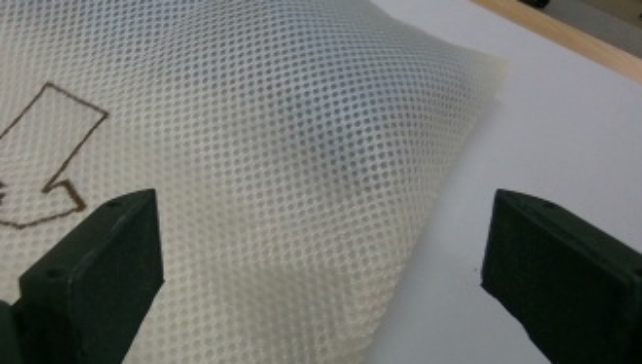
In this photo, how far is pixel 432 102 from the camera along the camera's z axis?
203 mm

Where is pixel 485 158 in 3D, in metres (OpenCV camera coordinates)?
(0.085, -0.012, 0.227)

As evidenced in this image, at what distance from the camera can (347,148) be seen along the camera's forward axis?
0.175 m

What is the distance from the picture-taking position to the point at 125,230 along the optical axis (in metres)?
0.076

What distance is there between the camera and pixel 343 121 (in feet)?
0.586

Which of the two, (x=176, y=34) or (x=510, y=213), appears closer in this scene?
(x=510, y=213)

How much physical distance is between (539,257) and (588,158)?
19.7cm

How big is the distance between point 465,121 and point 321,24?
85 mm

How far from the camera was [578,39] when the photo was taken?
38.6cm

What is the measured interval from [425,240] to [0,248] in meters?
0.160

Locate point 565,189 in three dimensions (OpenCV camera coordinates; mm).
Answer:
(125, 4, 228)

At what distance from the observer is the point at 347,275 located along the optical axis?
0.155 m

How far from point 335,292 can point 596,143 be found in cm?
20.1

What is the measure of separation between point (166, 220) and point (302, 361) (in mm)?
69

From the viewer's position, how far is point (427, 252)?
7.17 inches

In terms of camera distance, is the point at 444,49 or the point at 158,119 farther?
the point at 444,49

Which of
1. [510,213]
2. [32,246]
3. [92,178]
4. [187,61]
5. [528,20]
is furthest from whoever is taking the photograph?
[528,20]

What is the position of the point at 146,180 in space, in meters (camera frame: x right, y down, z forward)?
(-0.068, -0.001, 0.159)

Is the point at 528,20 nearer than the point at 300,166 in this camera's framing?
No

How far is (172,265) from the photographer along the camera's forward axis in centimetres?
14.4

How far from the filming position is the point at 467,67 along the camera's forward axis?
23.1 cm

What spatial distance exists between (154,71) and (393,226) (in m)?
0.121

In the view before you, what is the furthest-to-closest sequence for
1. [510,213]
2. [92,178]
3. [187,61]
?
[187,61] > [92,178] > [510,213]
